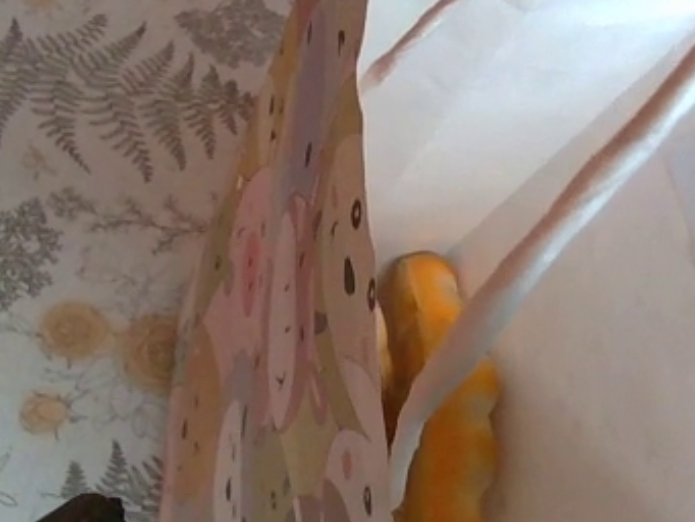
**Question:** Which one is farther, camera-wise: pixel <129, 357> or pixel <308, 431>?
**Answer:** Pixel <129, 357>.

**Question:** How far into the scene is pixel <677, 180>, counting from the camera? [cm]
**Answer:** About 24 centimeters.

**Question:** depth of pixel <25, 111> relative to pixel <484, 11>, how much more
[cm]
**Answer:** About 21 centimeters.

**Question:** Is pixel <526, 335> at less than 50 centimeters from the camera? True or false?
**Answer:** True.

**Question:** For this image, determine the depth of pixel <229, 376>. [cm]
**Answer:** About 25 centimeters.

